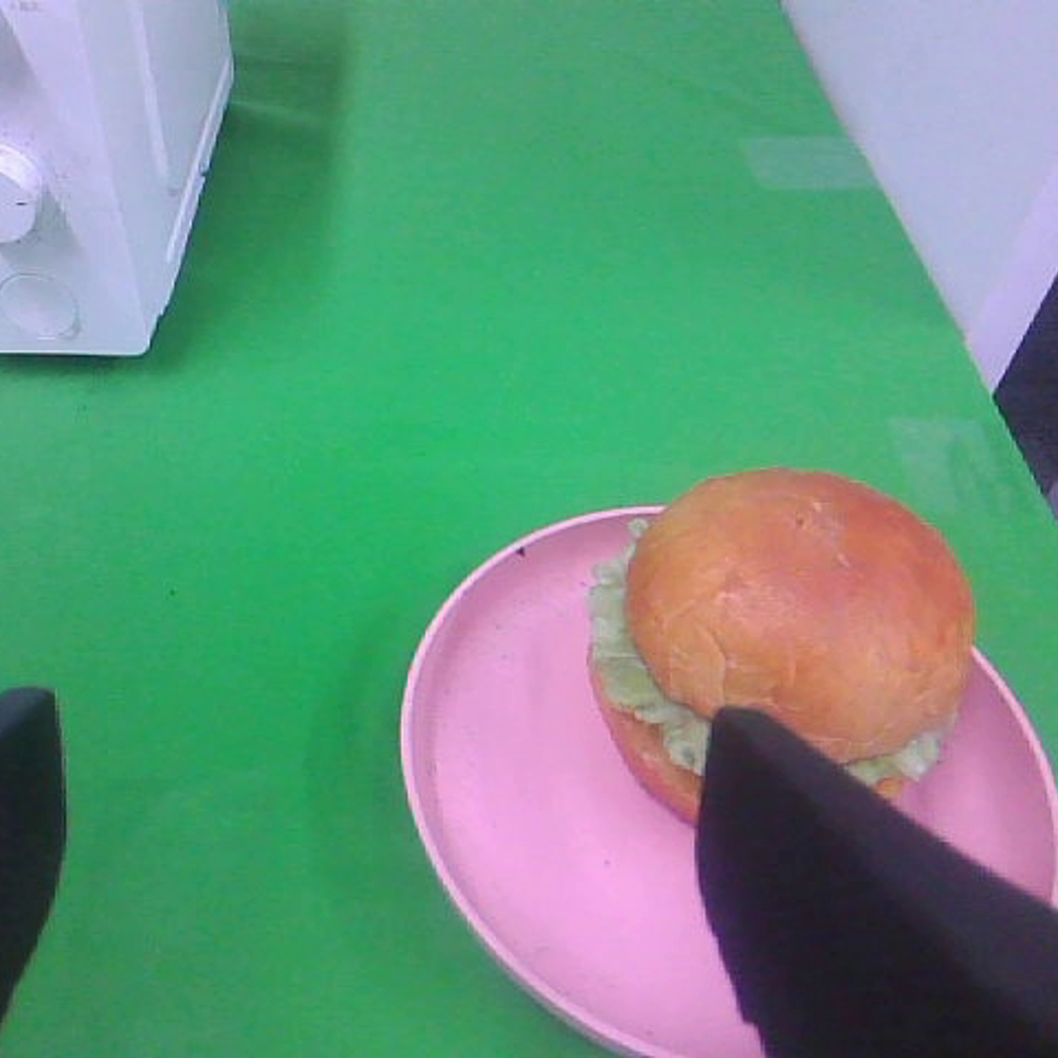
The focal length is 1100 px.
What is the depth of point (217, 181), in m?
0.644
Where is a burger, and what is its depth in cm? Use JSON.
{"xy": [787, 629], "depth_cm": 28.6}
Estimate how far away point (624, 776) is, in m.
0.375
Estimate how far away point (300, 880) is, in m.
0.355
